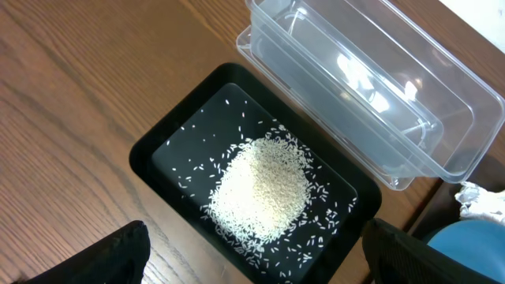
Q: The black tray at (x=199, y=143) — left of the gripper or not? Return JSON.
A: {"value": true}
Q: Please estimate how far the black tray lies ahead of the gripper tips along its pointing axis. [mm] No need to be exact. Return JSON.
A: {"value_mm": 237}
